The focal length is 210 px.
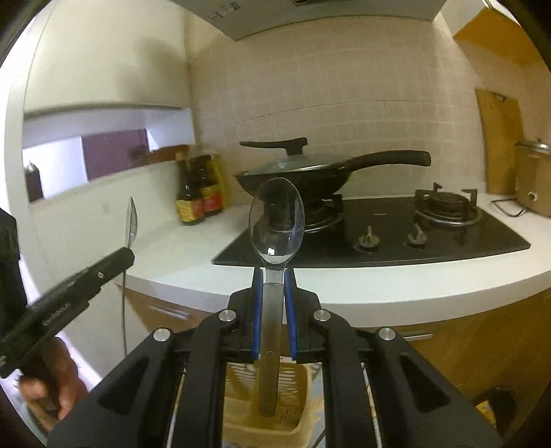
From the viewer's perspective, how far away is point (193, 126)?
856mm

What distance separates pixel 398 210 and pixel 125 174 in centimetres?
84.4

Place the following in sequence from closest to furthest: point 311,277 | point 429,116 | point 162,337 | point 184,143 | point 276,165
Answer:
point 162,337, point 311,277, point 276,165, point 429,116, point 184,143

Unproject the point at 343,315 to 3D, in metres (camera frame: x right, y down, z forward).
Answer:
(0.099, 0.131, 0.270)

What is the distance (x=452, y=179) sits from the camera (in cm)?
61.6

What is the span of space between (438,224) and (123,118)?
1.149 metres

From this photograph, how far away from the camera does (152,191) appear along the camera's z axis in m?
0.660

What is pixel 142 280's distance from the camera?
1.355 feet

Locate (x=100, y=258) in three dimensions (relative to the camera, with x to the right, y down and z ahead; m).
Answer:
(-0.500, 0.099, 0.450)

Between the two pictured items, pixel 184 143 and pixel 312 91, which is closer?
pixel 312 91

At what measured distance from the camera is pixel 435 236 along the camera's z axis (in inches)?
13.85

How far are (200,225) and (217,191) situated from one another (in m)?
0.169

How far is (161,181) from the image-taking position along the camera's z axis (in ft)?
2.296

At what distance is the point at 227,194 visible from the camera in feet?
3.126

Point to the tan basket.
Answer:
(299,410)

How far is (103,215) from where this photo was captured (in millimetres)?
469

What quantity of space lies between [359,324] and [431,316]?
4.57 inches

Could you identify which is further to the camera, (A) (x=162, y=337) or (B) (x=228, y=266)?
(B) (x=228, y=266)
